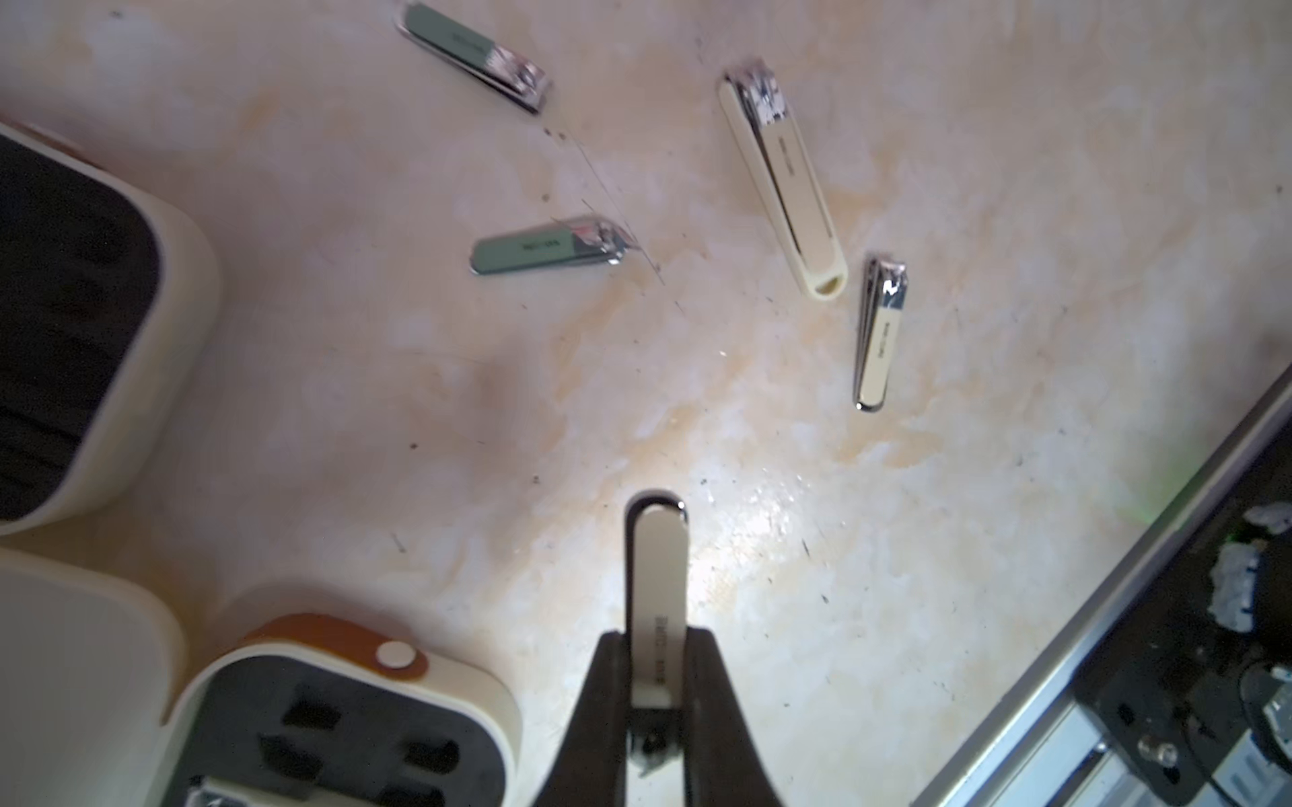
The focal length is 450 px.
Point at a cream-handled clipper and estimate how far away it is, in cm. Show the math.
Location: (756, 107)
Edges: (758, 193), (812, 170)
Size in pixels = √((812 - 758)² + (193 - 170)²) = 59 px
True size ≈ 2.2 cm
Depth = focal length · true size / size in pixels = 450 · 2.2 / 59 = 16.8 cm
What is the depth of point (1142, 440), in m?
0.20
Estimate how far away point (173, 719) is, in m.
0.13
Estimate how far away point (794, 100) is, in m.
0.18
